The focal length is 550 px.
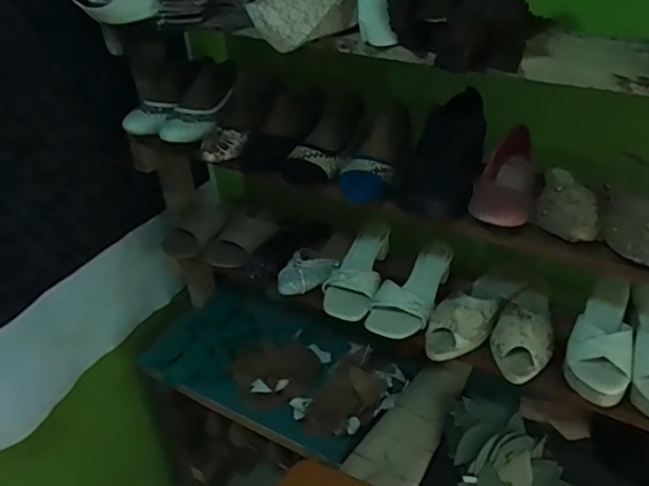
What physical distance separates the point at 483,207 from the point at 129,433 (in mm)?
945

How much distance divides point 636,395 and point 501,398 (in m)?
0.35

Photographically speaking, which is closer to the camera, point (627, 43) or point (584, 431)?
point (627, 43)

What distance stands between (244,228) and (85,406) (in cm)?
48.6

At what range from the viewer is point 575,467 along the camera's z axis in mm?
934

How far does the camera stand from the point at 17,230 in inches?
34.43

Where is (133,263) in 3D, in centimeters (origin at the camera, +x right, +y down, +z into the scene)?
(-39.3, 4.3, 112.6)

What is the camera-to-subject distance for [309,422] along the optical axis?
1028 mm

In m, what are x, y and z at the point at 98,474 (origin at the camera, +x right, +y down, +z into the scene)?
(-0.492, 0.506, 1.196)

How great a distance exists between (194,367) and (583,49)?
89.5 cm

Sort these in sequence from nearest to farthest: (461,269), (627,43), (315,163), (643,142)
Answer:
(627,43), (315,163), (643,142), (461,269)

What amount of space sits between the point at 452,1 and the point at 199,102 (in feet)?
1.65

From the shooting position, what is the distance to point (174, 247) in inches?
41.12

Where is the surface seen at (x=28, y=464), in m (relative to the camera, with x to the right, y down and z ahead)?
(-0.579, 0.434, 1.074)

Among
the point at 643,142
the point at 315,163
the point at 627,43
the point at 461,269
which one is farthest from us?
the point at 461,269

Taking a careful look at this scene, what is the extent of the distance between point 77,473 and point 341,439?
1.934 ft

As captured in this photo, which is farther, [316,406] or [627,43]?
[316,406]

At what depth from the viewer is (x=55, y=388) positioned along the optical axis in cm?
105.8

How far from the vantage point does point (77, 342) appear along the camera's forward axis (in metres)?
1.07

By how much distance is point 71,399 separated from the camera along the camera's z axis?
1.09 m

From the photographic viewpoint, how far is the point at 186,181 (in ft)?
3.66

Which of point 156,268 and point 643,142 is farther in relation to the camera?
point 156,268

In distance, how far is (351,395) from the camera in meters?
1.03
